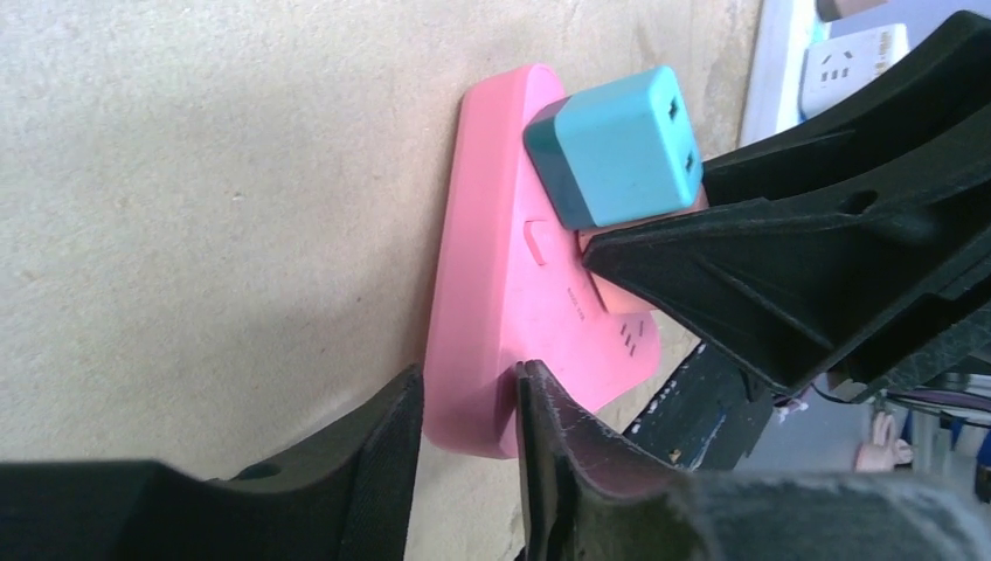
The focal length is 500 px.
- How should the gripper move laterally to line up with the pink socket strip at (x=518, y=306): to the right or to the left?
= right
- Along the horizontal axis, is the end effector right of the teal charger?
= no
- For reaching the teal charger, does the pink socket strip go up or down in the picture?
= up
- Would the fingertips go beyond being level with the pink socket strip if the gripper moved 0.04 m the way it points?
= yes
